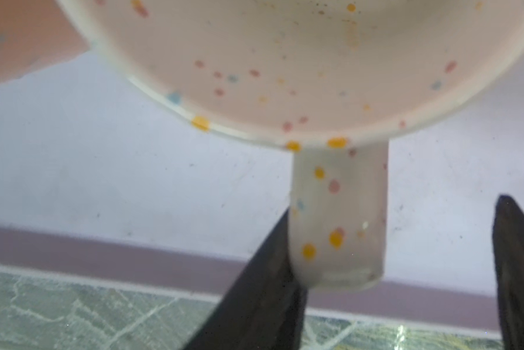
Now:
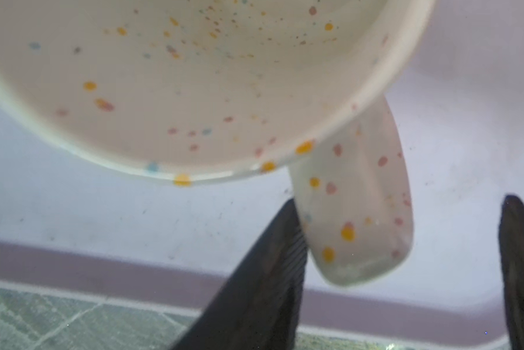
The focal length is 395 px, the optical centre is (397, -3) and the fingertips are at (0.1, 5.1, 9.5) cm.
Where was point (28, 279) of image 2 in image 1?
[103, 275]
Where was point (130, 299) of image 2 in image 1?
[207, 294]
